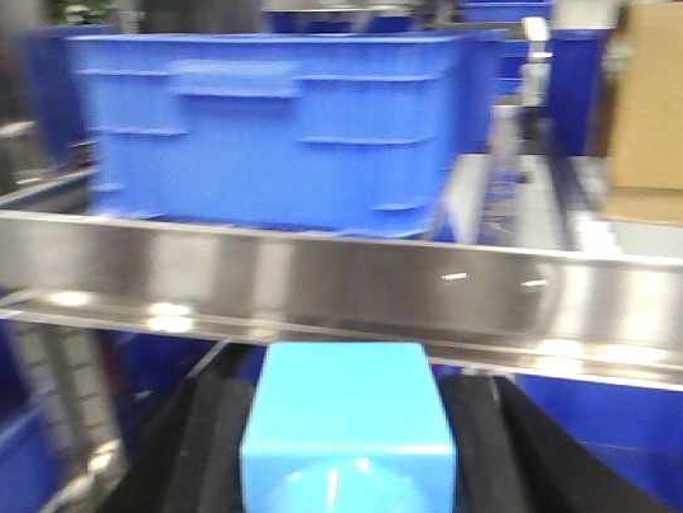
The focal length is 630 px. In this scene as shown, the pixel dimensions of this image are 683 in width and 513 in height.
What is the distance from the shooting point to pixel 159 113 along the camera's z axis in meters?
0.524

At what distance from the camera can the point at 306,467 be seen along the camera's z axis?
0.091 m

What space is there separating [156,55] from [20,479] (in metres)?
0.660

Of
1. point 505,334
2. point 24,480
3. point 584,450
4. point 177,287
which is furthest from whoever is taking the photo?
point 24,480

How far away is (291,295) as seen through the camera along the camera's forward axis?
1.711 ft

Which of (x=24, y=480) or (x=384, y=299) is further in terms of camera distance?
(x=24, y=480)

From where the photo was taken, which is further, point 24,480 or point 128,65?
point 24,480

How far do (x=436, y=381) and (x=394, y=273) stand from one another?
1.276 feet

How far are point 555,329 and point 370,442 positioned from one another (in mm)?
417

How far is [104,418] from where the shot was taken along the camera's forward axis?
816 mm

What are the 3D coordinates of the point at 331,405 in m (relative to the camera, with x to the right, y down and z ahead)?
(-0.002, 0.024, 0.101)

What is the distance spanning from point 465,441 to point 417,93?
411 mm

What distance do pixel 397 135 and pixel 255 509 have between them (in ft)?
1.401

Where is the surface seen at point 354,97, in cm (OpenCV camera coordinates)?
(1.0, -12.2, 48.1)

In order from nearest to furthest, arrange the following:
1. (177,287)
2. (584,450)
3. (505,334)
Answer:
(584,450) < (505,334) < (177,287)

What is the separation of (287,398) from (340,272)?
0.410 m

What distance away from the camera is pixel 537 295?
1.566ft

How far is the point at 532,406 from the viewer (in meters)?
0.104

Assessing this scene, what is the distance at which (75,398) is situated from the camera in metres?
0.784

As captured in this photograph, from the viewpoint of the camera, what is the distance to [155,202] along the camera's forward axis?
0.561 metres

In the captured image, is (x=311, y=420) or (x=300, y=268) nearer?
(x=311, y=420)

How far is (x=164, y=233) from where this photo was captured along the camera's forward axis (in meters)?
0.547

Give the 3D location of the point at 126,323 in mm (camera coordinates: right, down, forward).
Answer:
(-190, 59, 559)
